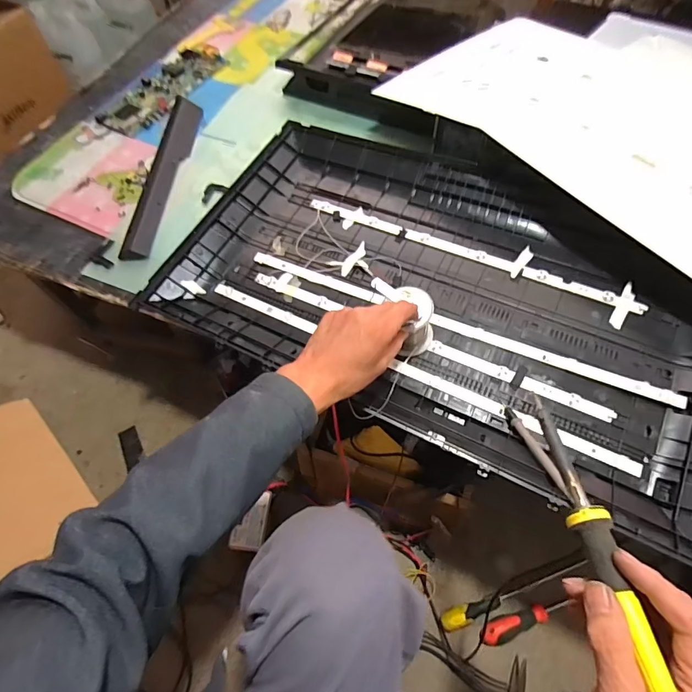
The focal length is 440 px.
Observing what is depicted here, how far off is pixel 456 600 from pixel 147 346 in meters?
0.719

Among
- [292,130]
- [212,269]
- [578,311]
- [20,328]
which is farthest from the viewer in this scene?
[20,328]

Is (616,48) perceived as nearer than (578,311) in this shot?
No

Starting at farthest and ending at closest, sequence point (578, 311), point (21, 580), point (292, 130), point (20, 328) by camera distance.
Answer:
1. point (20, 328)
2. point (292, 130)
3. point (578, 311)
4. point (21, 580)

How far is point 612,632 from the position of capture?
0.849 ft

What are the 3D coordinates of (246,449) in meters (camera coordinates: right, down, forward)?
(-0.084, 0.088, 0.373)

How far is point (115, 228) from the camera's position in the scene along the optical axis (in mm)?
718

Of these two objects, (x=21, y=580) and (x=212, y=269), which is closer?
(x=21, y=580)

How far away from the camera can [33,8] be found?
4.011 ft

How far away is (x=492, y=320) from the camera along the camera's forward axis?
0.580m

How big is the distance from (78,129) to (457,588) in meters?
1.075

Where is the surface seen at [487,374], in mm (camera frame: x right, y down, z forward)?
(176, 36, 547)

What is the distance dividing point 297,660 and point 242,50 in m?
1.107

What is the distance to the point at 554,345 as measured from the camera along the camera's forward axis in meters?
0.553

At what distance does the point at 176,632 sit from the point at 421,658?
1.209ft

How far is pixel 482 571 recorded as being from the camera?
725mm

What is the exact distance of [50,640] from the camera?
0.250 m

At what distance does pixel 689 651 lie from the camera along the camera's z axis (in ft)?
0.803

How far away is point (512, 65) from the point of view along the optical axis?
0.744 meters

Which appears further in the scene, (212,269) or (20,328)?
(20,328)

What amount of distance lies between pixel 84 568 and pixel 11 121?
120.8cm

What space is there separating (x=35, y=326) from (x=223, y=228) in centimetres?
59.9

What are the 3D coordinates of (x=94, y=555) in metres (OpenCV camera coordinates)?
(-0.169, 0.141, 0.296)
